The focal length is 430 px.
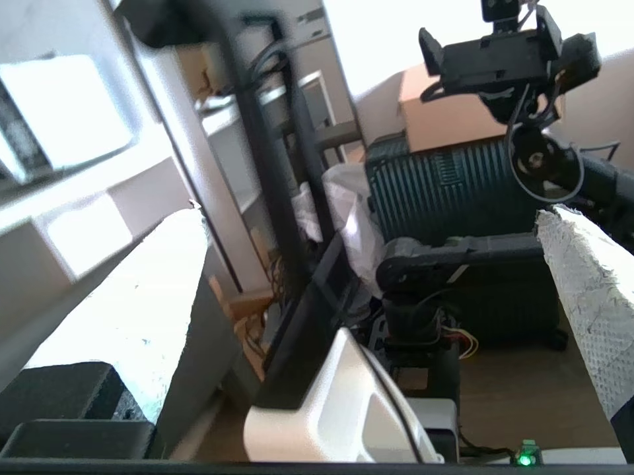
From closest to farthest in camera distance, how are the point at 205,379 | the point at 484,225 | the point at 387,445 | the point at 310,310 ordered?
the point at 310,310 → the point at 387,445 → the point at 205,379 → the point at 484,225

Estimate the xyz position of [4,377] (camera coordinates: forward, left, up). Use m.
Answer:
(0.406, 0.293, -0.132)

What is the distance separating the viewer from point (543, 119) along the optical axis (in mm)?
492

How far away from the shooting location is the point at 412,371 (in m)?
0.697

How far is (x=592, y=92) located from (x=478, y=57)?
0.939 m

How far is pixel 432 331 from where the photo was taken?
686mm

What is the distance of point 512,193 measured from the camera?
1.070 meters

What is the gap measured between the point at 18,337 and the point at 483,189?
101.3 centimetres

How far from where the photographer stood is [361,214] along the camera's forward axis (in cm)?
120.1

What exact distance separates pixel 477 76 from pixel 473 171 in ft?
2.109

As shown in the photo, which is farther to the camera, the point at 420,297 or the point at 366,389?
the point at 420,297

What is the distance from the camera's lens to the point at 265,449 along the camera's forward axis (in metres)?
0.338

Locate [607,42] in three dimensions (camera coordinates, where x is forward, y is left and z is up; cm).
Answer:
(109.9, -78.3, 52.7)

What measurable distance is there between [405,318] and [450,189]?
540mm

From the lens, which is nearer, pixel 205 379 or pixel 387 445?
pixel 387 445

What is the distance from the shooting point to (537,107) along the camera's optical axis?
1.615 ft

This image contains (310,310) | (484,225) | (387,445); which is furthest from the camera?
(484,225)

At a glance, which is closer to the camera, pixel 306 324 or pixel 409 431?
pixel 306 324

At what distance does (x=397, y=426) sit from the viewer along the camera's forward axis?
0.437 metres

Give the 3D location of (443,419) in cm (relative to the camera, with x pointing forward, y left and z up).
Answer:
(57.2, -17.5, -25.1)

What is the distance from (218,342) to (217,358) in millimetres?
25

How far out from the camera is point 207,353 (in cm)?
64.4

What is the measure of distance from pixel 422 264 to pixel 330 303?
1.189 ft
